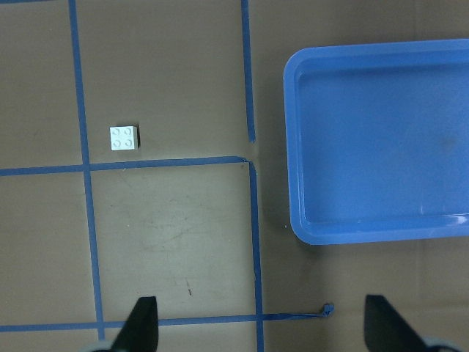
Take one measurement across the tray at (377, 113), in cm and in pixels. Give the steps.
True size ≈ 26.2 cm
Edges: (375, 44), (385, 240)
Size in the image = √((385 − 375)² + (240 − 44)²) = 196 px
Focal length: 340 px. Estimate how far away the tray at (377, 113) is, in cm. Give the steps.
Depth = focal length × true size ÷ size in the image = 340 × 26.2 ÷ 196 = 45.4 cm
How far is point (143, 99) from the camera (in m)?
0.49
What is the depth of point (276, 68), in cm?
48.2
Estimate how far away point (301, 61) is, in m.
0.45
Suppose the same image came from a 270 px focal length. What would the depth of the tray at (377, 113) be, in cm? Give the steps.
Depth = focal length × true size ÷ size in the image = 270 × 26.2 ÷ 196 = 36.1 cm
